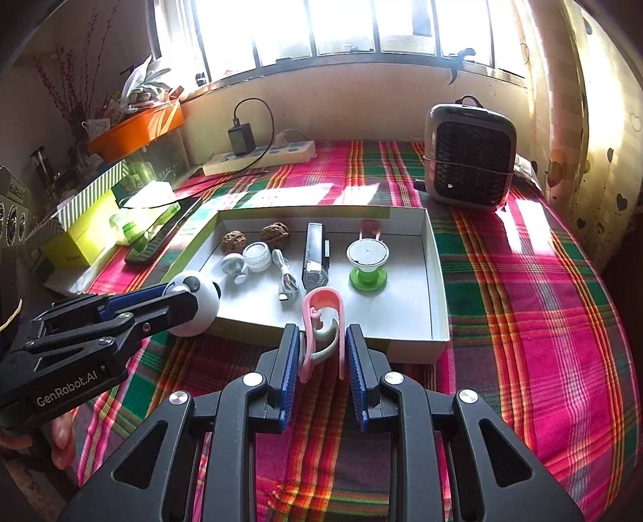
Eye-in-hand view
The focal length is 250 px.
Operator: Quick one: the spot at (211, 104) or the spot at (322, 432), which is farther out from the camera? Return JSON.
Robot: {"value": "spot at (211, 104)"}
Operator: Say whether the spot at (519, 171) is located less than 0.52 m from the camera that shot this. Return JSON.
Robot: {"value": true}
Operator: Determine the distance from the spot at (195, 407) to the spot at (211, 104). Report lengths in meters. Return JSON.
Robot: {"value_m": 0.677}
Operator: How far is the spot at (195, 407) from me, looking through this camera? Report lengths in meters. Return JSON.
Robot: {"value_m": 0.065}
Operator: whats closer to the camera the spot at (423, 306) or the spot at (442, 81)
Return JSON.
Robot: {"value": "spot at (423, 306)"}
